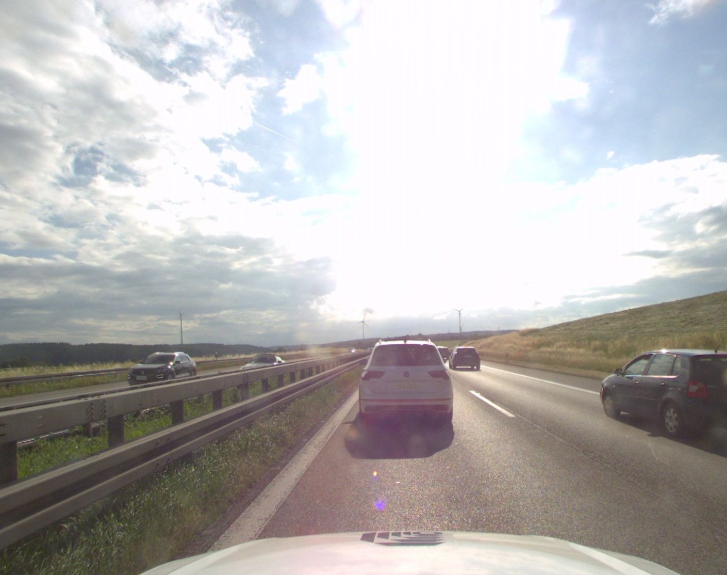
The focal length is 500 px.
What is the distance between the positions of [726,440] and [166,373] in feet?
75.3

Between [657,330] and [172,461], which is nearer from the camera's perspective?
[172,461]

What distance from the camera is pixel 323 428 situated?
9221 millimetres

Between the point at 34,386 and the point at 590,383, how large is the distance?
78.1ft

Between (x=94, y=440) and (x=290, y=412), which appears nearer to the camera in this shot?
(x=94, y=440)

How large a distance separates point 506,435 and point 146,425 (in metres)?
5.67

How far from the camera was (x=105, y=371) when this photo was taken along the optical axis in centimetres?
2846

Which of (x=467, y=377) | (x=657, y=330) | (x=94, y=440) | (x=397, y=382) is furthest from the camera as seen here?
(x=657, y=330)

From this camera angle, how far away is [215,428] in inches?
242

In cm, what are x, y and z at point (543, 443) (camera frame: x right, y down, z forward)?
(276, 234, 725)

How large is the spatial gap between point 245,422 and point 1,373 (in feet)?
70.7

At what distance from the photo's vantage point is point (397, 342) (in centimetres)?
942

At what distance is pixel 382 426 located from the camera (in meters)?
9.22

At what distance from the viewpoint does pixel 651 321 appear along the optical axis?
2785 inches

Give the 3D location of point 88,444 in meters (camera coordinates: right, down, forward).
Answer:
(-3.21, 1.83, 5.94)

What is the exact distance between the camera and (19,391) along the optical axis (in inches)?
854

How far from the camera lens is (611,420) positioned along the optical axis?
934 centimetres

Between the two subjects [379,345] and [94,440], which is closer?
[94,440]

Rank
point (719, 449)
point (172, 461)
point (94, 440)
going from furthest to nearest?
1. point (719, 449)
2. point (94, 440)
3. point (172, 461)

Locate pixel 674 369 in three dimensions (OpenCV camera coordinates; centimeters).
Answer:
(550, 142, 839)

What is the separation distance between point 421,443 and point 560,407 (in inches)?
206

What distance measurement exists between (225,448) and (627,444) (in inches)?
227

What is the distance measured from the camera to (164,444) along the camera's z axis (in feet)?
15.4
